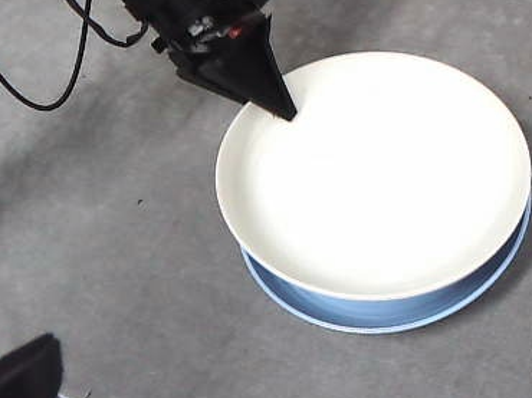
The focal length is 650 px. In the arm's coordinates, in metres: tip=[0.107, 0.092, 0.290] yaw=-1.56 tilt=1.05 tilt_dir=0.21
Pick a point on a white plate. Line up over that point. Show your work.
White plate: at (378, 196)
Going straight down, the gripper lands: below the picture
Error right in the picture: about -0.024 m
Error up in the picture: about 0.216 m
Picture right, in the arm's axes = (cos(yaw), sin(yaw)) = (cos(-1.56), sin(-1.56)) = (0.011, -1.000)
Picture up, in the arm's axes = (-sin(yaw), cos(yaw)) = (1.000, 0.011)
Move = error right * picture right + error up * picture up = -0.024 * (0.011, -1.000) + 0.216 * (1.000, 0.011) = (0.216, 0.026) m
Target = tip + move = (0.107, 0.092) + (0.216, 0.026) = (0.323, 0.118) m
Length of the move = sqrt(0.216^2 + 0.026^2) = 0.218 m
Lined up to begin with (within 0.02 m)? 0.218 >= 0.02, so no
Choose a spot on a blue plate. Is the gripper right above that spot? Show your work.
Blue plate: at (334, 313)
Going straight down, the gripper lands: below the picture
Error right in the picture: about -0.059 m
Error up in the picture: about 0.137 m
Picture right, in the arm's axes = (cos(yaw), sin(yaw)) = (cos(-1.56), sin(-1.56)) = (0.011, -1.000)
Picture up, in the arm's axes = (-sin(yaw), cos(yaw)) = (1.000, 0.011)
Move = error right * picture right + error up * picture up = -0.059 * (0.011, -1.000) + 0.137 * (1.000, 0.011) = (0.136, 0.061) m
Target = tip + move = (0.107, 0.092) + (0.136, 0.061) = (0.243, 0.153) m
Length of the move = sqrt(0.136^2 + 0.061^2) = 0.149 m
Lined up (within 0.02 m)? 0.149 >= 0.02, so no
